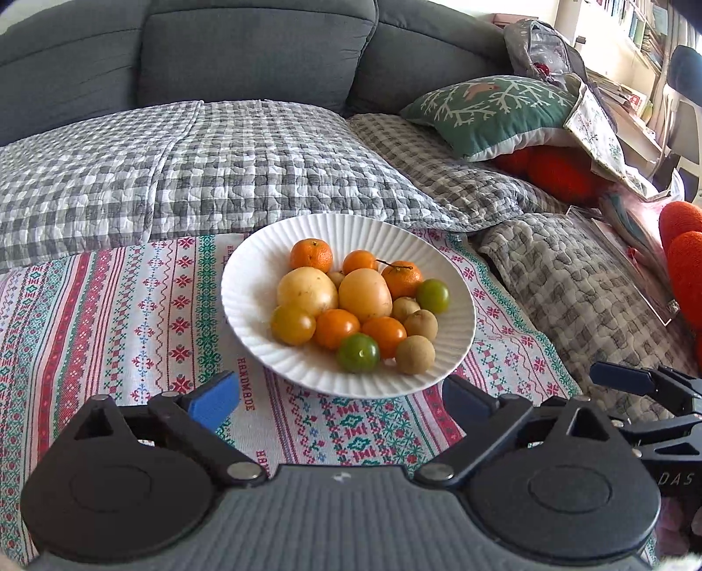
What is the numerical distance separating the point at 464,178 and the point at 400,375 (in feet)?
1.198

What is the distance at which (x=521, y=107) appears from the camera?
0.413 metres

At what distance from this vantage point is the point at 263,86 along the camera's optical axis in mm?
643

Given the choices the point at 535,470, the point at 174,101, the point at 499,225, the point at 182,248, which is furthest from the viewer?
the point at 174,101

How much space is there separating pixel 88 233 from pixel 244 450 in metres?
0.287

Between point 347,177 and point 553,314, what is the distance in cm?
29.9

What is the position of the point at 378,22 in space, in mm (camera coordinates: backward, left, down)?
(-637, -101, -748)

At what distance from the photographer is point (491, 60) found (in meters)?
0.709

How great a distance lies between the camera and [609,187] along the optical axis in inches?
17.06

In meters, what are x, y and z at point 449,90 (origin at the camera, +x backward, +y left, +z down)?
(-0.533, -0.218, -0.423)

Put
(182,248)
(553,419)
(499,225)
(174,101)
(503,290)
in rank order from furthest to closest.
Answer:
(174,101)
(499,225)
(503,290)
(182,248)
(553,419)

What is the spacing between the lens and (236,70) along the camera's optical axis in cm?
60.5

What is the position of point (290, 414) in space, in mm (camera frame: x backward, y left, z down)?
(-218, 35, 80)

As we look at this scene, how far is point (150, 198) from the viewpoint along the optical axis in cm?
29.9

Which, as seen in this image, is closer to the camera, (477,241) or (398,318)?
(398,318)

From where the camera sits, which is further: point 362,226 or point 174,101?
point 174,101

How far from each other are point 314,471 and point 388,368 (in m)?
0.171

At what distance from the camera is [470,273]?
36.2cm

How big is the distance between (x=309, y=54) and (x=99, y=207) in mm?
628

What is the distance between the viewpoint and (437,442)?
0.215m

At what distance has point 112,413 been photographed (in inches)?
2.92

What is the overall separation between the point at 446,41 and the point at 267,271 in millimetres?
893

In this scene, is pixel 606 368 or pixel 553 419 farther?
pixel 606 368
